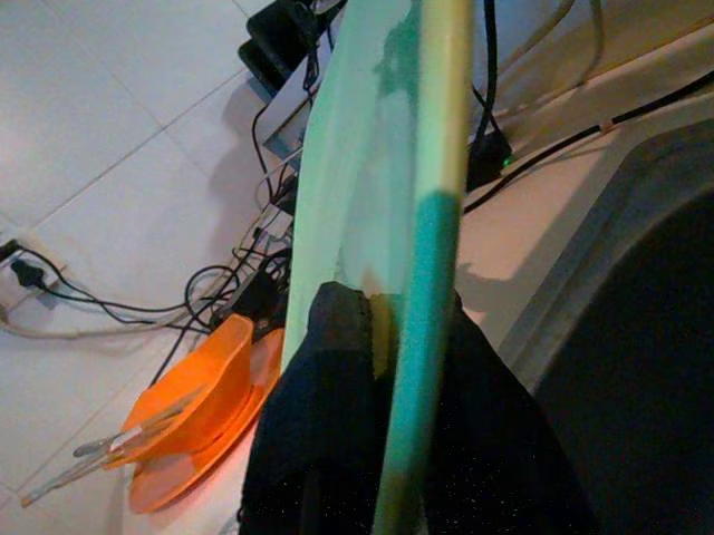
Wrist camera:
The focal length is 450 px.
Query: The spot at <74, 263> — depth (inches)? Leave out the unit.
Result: 28.2
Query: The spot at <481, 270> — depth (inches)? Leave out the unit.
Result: 14.2
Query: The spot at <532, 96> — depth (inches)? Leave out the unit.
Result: 17.4
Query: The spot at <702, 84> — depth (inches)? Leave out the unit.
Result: 12.8
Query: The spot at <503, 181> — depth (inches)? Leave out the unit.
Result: 17.7
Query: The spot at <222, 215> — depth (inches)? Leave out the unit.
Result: 32.9
